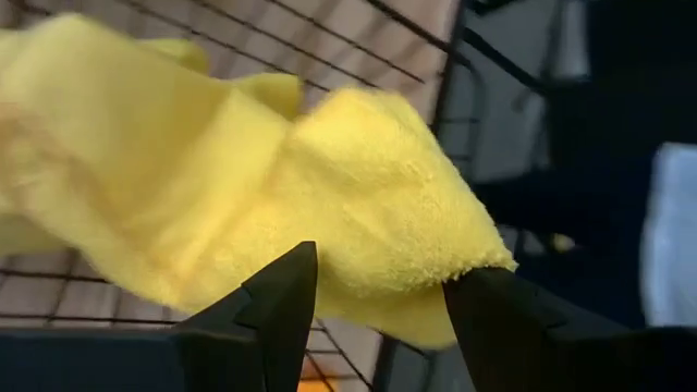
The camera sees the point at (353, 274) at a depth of 11 cm.
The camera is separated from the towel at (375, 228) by 10 cm.
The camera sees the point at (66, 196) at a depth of 13 cm.
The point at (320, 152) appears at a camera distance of 11 cm.
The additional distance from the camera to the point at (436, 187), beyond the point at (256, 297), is 3 cm.
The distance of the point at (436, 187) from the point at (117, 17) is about 24 cm.
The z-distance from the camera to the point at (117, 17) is 22 cm.
